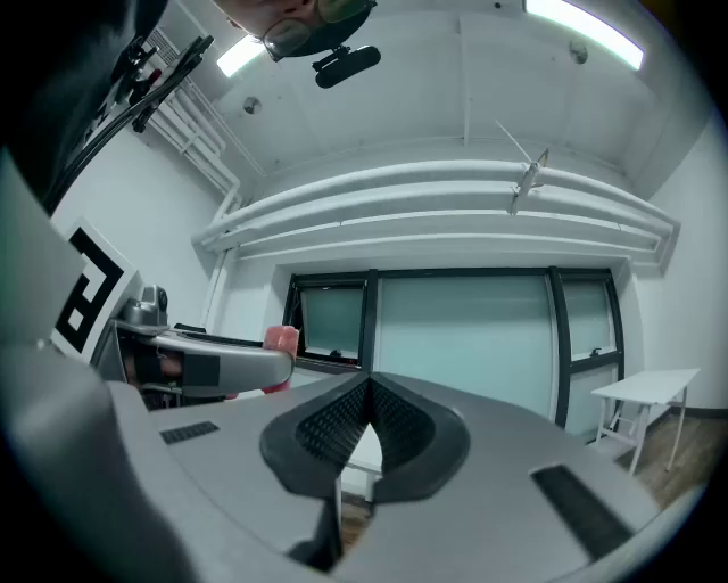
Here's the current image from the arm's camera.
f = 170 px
<question>Measure the straight-line distance from the surface at column 423, row 313 to the surface at column 356, row 368.
(A) 0.40 m
(B) 1.03 m
(C) 0.25 m
(D) 0.64 m</question>
<answer>(D)</answer>
<question>Checking: how far is the surface at column 266, row 215 from my camera right now?
(A) 1.19 m
(B) 2.13 m</question>
<answer>(A)</answer>
<question>dist the surface at column 230, row 272 to the surface at column 372, row 131?
(A) 19.73 m
(B) 9.29 m
(C) 4.37 m
(D) 2.06 m</question>
<answer>(D)</answer>
<question>please estimate depth for the surface at column 356, row 368
(A) 5.19 m
(B) 10.81 m
(C) 2.49 m
(D) 1.20 m</question>
<answer>(D)</answer>
<question>What's the depth to the surface at column 230, row 272?
(A) 1.02 m
(B) 1.47 m</question>
<answer>(B)</answer>
